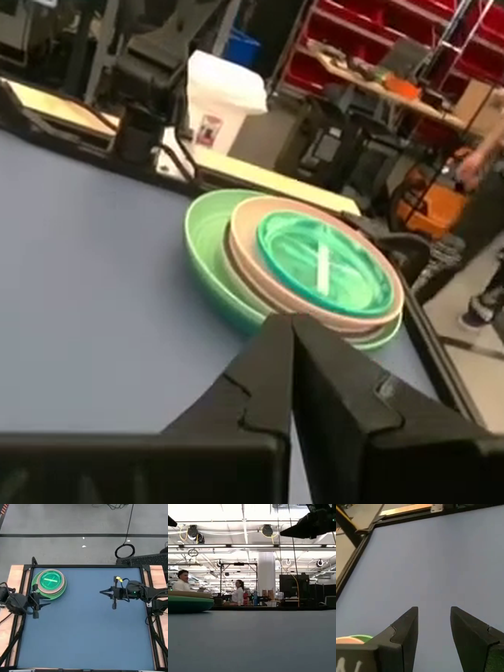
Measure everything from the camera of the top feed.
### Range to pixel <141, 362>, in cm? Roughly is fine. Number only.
38

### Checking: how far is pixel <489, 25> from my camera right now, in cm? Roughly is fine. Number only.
360

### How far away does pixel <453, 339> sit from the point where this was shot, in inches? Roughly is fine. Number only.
91

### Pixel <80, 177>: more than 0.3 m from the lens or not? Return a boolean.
true

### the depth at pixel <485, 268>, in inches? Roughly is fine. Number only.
127

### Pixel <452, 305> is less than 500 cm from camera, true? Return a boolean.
true

